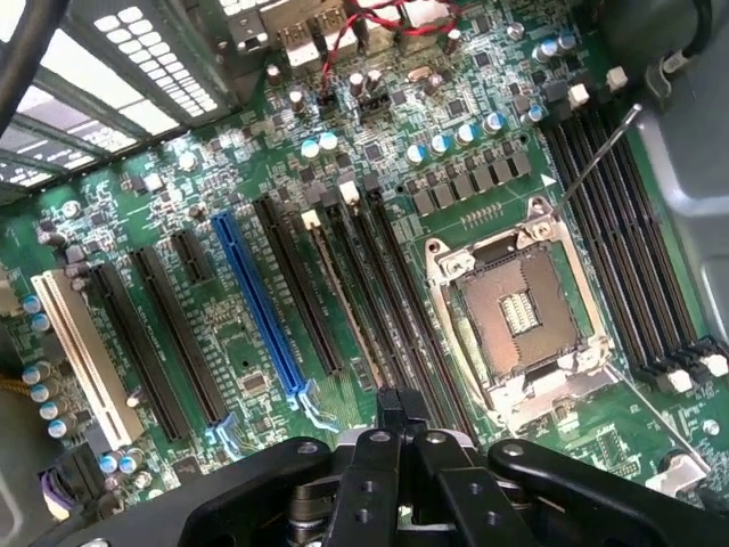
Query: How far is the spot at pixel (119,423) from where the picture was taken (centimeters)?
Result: 20.2 cm
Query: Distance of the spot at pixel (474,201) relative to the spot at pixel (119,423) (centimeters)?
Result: 19.7 cm
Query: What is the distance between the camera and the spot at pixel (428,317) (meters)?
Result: 0.221 m
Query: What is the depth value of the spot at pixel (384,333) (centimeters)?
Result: 21.8 cm
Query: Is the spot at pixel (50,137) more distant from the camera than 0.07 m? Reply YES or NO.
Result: YES
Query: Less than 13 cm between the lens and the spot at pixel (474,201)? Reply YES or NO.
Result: NO
